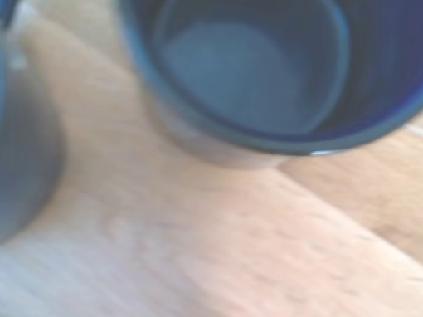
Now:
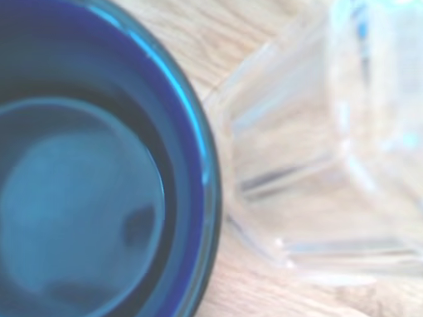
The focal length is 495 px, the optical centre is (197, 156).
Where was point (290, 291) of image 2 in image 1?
out of view
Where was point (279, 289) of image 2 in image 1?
out of view
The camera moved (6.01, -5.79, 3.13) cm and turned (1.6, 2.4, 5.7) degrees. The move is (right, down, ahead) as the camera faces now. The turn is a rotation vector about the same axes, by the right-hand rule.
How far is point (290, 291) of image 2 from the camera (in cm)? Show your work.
Match in image 1: out of view, so can't triangulate
Depth ≈ 19.7 cm
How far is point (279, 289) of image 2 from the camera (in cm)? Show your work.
Match in image 1: out of view, so can't triangulate
Depth ≈ 19.7 cm
